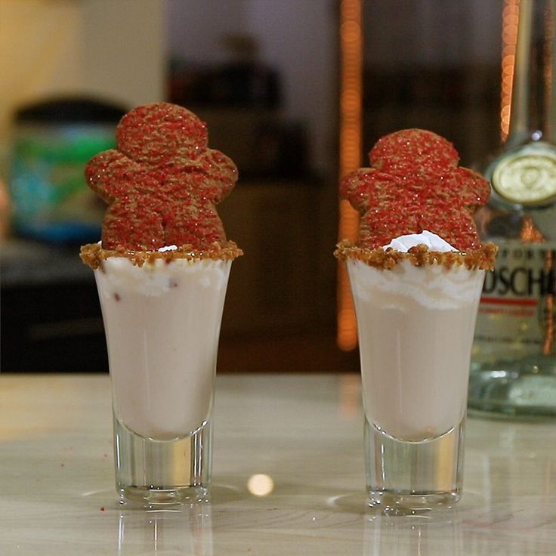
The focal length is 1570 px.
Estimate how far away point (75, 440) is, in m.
0.668
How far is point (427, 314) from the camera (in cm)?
55.3
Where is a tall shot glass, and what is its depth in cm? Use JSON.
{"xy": [414, 377], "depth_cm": 56.0}
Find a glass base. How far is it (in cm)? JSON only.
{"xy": [413, 470], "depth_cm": 56.7}
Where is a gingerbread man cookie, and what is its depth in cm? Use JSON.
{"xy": [161, 181], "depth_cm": 57.0}
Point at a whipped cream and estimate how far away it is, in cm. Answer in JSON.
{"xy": [420, 240], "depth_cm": 55.1}
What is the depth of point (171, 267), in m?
0.552
